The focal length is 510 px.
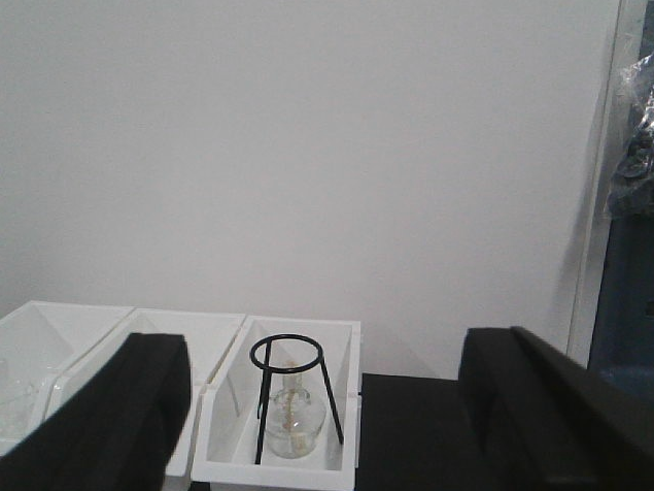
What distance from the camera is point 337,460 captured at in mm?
579

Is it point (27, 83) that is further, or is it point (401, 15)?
point (27, 83)

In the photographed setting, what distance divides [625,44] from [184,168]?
57.8cm

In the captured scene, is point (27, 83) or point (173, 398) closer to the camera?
point (173, 398)

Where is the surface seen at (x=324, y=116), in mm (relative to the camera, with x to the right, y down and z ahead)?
(-2, -172, 671)

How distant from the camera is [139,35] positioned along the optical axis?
66.6cm

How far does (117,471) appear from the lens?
72 millimetres

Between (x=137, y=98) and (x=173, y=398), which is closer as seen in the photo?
(x=173, y=398)

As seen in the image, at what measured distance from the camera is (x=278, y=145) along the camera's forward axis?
0.689 meters

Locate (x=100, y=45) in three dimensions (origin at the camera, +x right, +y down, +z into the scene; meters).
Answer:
(-0.301, -0.266, 0.676)

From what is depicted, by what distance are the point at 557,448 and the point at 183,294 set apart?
73.6 cm

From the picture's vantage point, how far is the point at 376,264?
72.2 centimetres

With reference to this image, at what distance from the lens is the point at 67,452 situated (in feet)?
0.244

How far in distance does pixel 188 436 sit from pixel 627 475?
0.494 m

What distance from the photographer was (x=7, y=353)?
0.666 meters

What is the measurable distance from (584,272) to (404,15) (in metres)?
0.409

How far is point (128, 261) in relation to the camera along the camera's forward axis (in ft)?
2.501
